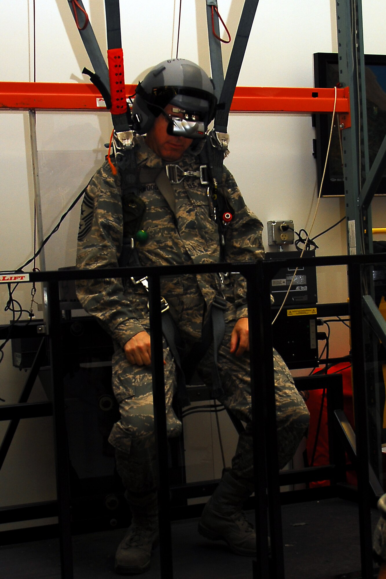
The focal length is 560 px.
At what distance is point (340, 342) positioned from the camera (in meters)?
3.10

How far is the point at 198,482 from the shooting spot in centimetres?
213

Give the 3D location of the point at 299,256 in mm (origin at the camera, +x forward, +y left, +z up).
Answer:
(2758, -526, 163)

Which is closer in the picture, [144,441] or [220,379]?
[144,441]

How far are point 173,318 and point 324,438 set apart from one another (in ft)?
4.34

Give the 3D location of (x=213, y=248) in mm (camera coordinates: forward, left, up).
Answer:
(1978, -74, 144)

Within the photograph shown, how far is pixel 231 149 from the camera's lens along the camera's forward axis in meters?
2.88

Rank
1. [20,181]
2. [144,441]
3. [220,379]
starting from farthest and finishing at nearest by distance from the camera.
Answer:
[20,181]
[220,379]
[144,441]

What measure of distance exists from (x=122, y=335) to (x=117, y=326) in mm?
35

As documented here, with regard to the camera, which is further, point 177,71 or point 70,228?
point 70,228

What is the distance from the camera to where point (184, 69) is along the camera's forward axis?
195 cm

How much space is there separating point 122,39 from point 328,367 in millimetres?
1925

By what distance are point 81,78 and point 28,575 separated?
2092 millimetres

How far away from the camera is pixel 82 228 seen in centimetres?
189

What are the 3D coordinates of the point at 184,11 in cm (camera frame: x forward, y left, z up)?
(279, 4, 138)

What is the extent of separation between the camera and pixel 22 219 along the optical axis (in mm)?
2590

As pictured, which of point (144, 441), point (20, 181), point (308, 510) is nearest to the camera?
point (144, 441)

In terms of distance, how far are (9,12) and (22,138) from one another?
58 centimetres

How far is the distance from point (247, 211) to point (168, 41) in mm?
1211

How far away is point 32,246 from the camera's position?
2.60 meters

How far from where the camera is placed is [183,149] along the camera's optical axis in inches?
79.1

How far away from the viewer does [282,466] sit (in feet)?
5.96

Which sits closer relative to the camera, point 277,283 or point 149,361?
point 149,361
